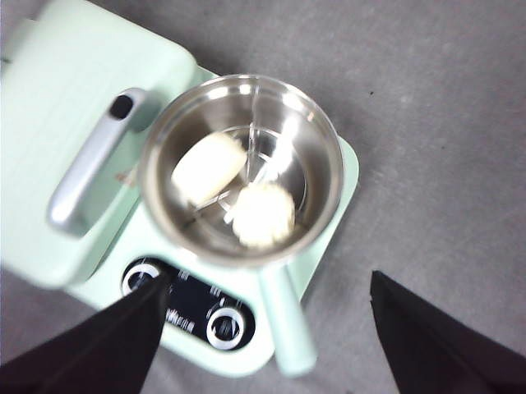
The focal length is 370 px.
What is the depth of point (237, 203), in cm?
31.2
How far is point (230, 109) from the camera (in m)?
0.30
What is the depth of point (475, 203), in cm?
41.8
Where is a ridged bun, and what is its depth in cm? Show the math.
Location: (263, 215)
Edges: (263, 183), (263, 247)
Apparent size = 247 - 183 = 64 px
Physical size ≈ 5.5 cm
Depth = focal length * physical size / apparent size = 370 * 5.5 / 64 = 31.8 cm
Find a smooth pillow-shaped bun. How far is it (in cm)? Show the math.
Location: (209, 168)
Edges: (180, 195), (236, 140)
Apparent size = sqrt((236 - 180)^2 + (195 - 140)^2) = 78 px
Physical size ≈ 6.4 cm
Depth = focal length * physical size / apparent size = 370 * 6.4 / 78 = 30.4 cm
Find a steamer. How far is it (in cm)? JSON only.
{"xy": [243, 168], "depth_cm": 31.4}
